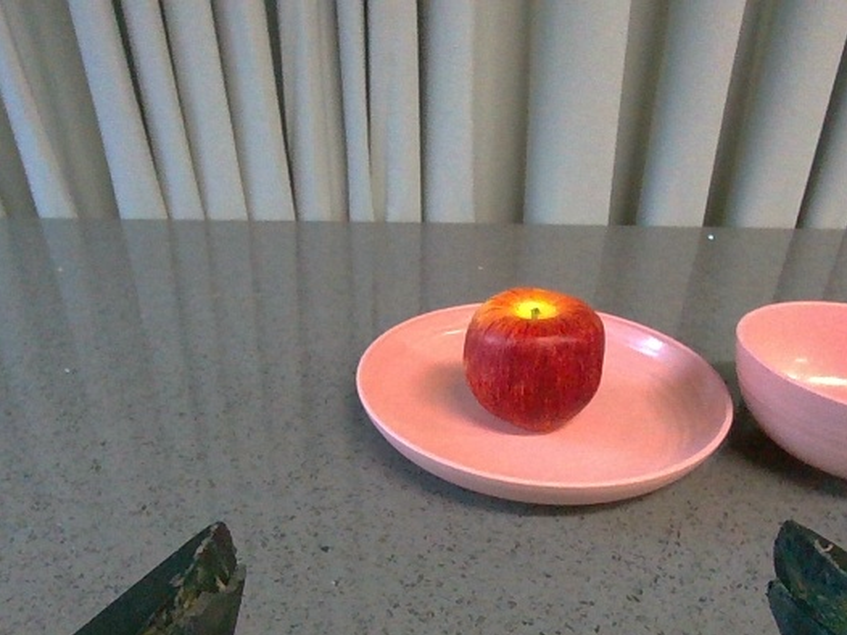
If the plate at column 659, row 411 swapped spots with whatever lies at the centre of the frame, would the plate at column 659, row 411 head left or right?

Left

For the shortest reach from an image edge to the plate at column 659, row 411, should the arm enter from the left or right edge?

Right

